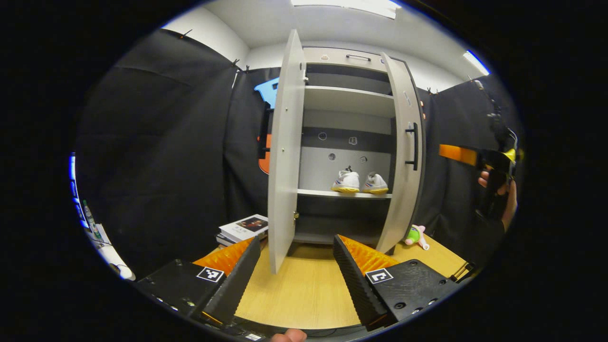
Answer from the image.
- Work out how far the point at <255, 190> is from the point at <264, 199>.
1. 1.5 cm
2. 5.0 cm
3. 9.2 cm
4. 2.7 cm
- 3.
- Who's farther from the camera here, the point at <299, 252> or the point at <239, 172>?
1. the point at <239, 172>
2. the point at <299, 252>
- 1.
- Given the point at <224, 226> and the point at <264, 199>, return the one farther from the camera.
1. the point at <224, 226>
2. the point at <264, 199>
- 2.
- What depth does the camera see the point at <255, 190> at?
1. 46.1 cm
2. 98.7 cm
3. 67.5 cm
4. 31.5 cm
- 2.
- Say the depth of the point at <343, 107>.
1. 66.4 cm
2. 32.3 cm
3. 136.8 cm
- 1.
- Can you tell how far the point at <231, 225> is from the camera?
1. 34.2 cm
2. 60.9 cm
- 2.
